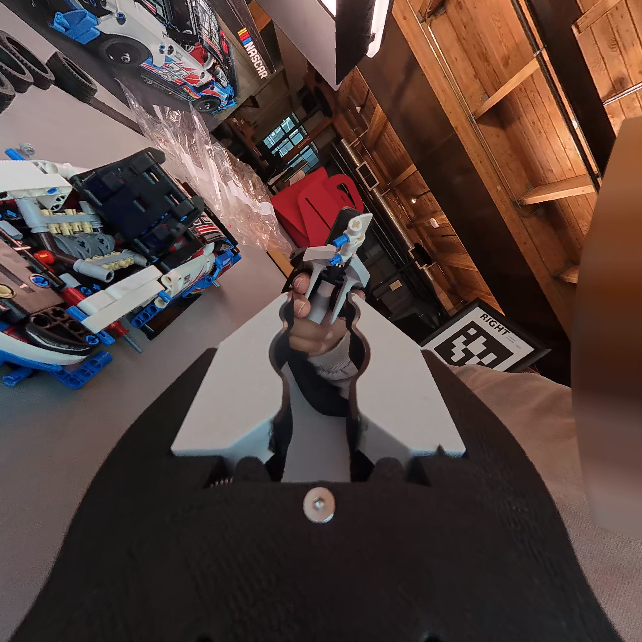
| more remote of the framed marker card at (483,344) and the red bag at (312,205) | The red bag. |
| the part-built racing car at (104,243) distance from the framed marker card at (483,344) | 0.90m. |
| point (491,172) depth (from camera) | 3.43m. |
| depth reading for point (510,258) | 3.89m. |
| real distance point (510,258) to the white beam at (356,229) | 4.70m. |
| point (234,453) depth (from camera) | 0.06m. |
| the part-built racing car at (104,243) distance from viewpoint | 0.17m. |
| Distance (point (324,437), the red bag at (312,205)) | 0.88m. |
